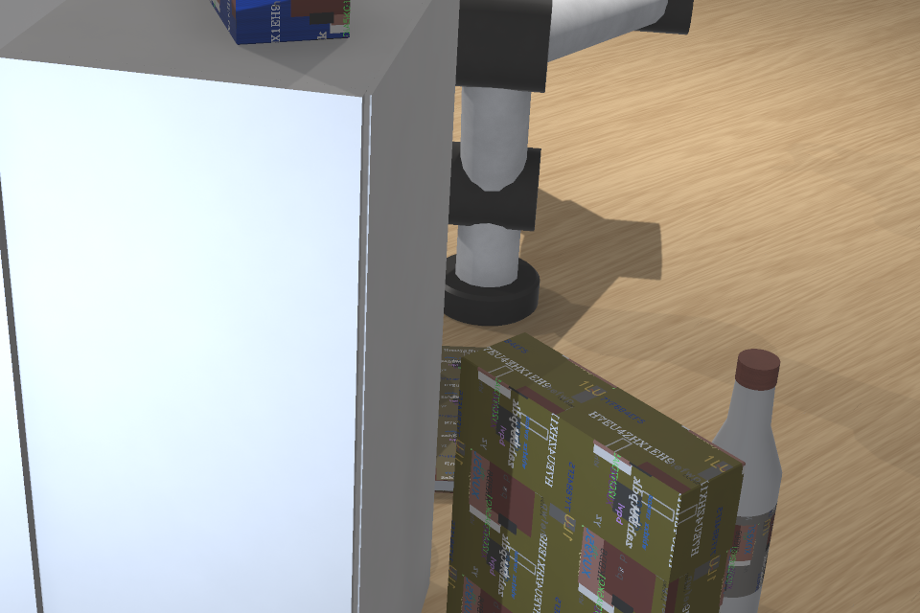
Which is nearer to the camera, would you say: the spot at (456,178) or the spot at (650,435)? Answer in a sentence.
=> Out of the spot at (456,178) and the spot at (650,435), closest to the camera is the spot at (650,435).
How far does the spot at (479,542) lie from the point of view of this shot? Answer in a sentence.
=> The estimated depth of the spot at (479,542) from the camera is 1060 mm.
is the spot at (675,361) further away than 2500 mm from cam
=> no
